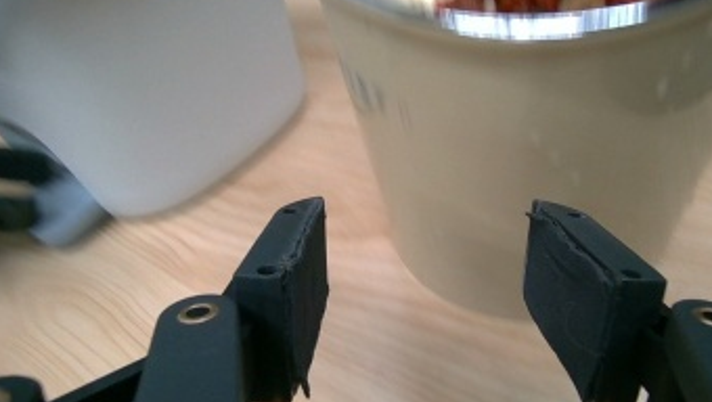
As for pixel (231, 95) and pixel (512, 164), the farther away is pixel (231, 95).
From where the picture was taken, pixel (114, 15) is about 0.217 metres away.
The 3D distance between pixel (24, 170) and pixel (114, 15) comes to 0.142 metres.
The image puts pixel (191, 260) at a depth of 0.255 metres.
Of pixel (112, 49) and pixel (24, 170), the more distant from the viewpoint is pixel (24, 170).
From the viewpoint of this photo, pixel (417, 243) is 0.191 metres away.
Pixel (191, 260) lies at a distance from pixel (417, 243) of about 0.133 metres.
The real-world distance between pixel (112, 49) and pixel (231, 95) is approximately 0.072 metres.
